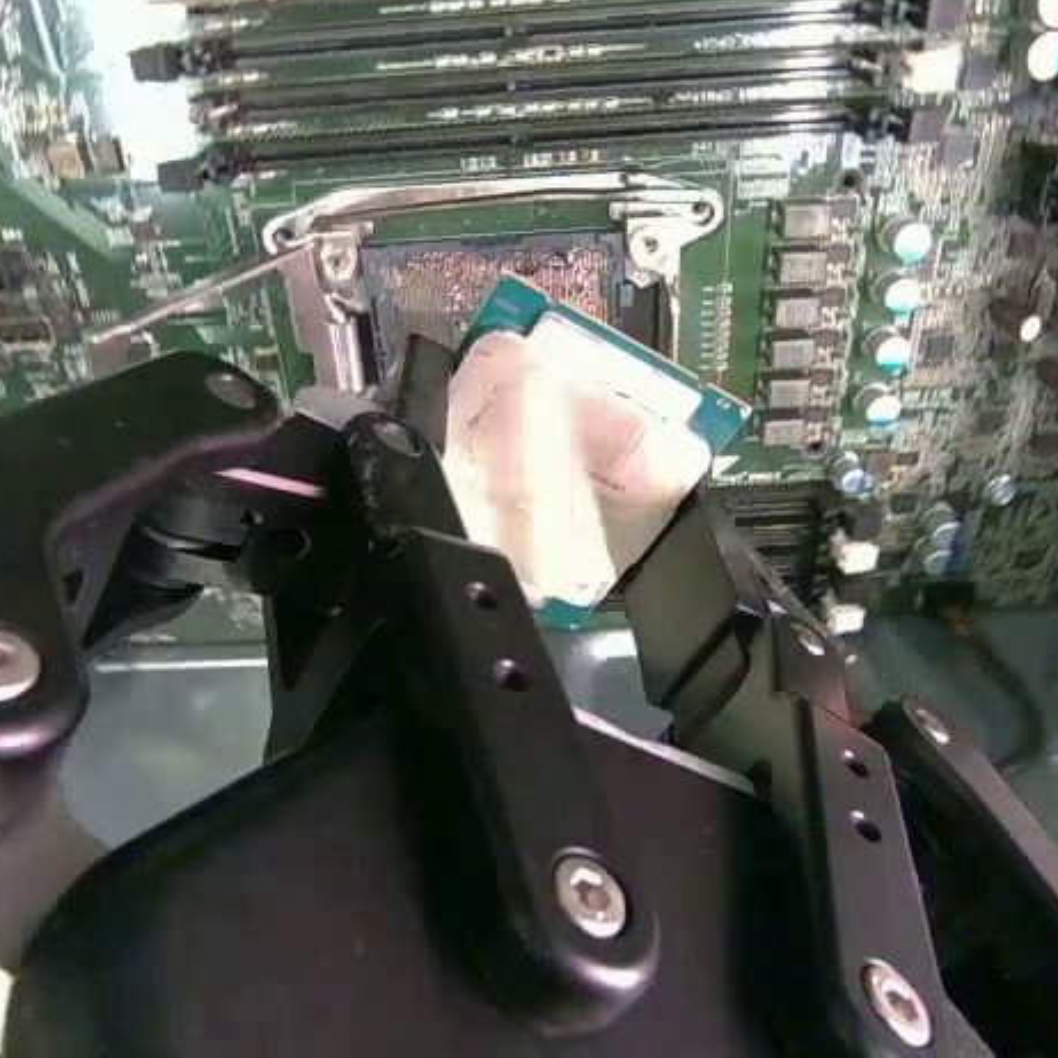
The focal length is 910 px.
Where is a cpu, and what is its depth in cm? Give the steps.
Location: (575, 463)
Edge pixels: (450, 378), (667, 523)
Size in the image = √((667 - 450)² + (523 - 378)²) = 261 px
Actual size ≈ 4.2 cm
Depth = focal length · actual size / size in the image = 910 · 4.2 / 261 = 14.6 cm
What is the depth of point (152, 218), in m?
0.20
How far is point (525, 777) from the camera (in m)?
0.07
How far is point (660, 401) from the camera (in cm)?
14.4
